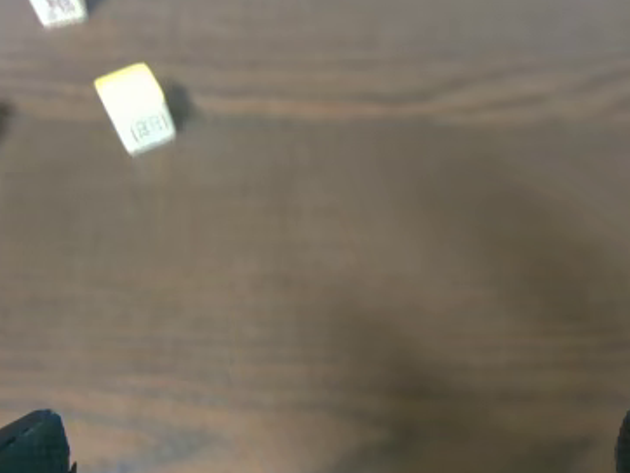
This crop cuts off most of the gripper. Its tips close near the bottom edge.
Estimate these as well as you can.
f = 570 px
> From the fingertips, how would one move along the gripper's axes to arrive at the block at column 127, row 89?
It's 0.112 metres left, 0.022 metres up and 0.237 metres forward.
